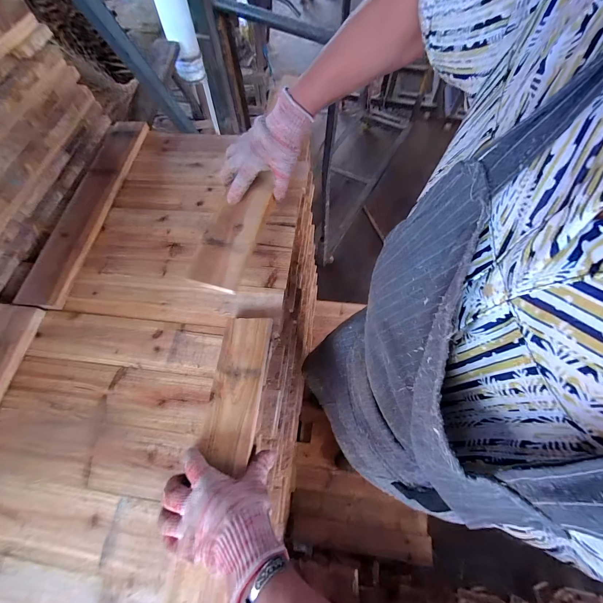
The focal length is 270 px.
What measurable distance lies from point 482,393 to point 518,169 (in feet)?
0.42

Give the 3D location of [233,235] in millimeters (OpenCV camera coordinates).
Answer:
(-111, -107, 443)

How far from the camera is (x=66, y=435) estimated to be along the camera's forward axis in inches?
15.80

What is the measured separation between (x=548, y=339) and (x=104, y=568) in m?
0.52

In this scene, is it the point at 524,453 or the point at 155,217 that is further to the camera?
the point at 155,217

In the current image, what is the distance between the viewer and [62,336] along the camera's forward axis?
18.43 inches

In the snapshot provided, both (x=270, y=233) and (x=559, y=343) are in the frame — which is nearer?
(x=559, y=343)

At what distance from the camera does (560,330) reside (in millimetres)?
123

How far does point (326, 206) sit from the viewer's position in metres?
1.28

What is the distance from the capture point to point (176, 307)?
1.578 feet

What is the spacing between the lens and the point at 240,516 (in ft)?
0.94

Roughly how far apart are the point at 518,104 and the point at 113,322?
57.2 cm

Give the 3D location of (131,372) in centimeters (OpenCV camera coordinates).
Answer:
(-27.1, 11.3, 43.6)

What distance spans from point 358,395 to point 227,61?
4.080 ft

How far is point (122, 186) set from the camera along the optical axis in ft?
2.00

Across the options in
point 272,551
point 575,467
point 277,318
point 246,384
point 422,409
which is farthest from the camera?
point 277,318

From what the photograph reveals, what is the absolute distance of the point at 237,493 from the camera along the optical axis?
1.014 ft

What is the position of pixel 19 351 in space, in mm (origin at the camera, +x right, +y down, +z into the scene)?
(-473, 85, 458)

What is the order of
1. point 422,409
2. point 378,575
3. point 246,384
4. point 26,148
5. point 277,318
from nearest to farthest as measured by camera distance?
point 422,409 → point 246,384 → point 277,318 → point 26,148 → point 378,575

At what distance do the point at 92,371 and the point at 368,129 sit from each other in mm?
2597

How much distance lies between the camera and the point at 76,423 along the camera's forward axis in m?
0.41

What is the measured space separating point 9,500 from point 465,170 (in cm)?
64.3
